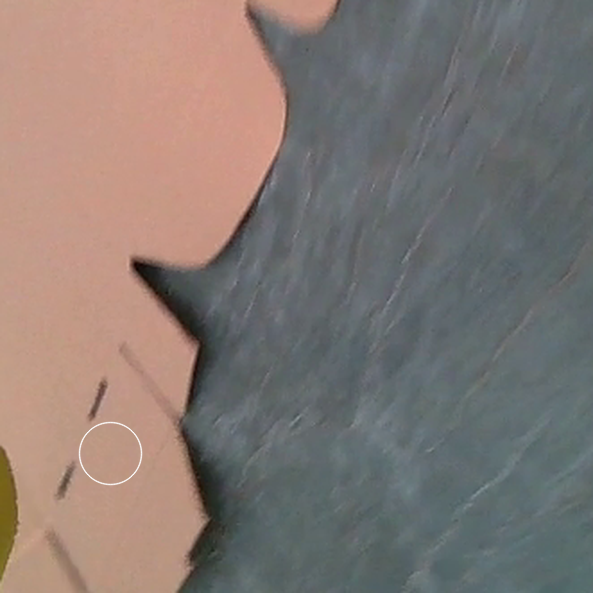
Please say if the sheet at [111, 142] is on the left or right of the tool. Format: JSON {"answer": "left"}
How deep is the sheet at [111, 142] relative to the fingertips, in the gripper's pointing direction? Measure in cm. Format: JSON {"answer_cm": 19.6}
